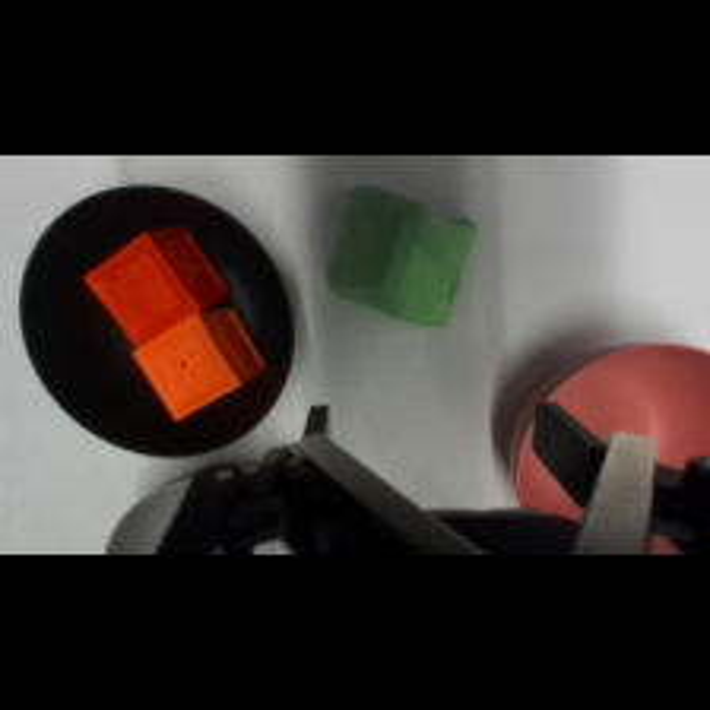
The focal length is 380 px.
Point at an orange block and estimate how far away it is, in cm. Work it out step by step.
Position in the image: (160, 280)
Edge pixels: (113, 315), (201, 254)
Size in the image = √((201 − 113)² + (315 − 254)²) = 107 px
Physical size ≈ 7.0 cm
Distance = focal length × physical size ÷ size in the image = 380 × 7.0 ÷ 107 = 24.9 cm
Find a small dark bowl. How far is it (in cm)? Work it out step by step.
Position in the image: (74, 347)
Edge pixels: (156, 188), (156, 454)
Size in the image = 454 − 188 = 266 px
Physical size ≈ 17.2 cm
Distance = focal length × physical size ÷ size in the image = 380 × 17.2 ÷ 266 = 24.6 cm
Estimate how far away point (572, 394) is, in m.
0.305
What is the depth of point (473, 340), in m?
0.304
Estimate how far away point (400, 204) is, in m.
0.246
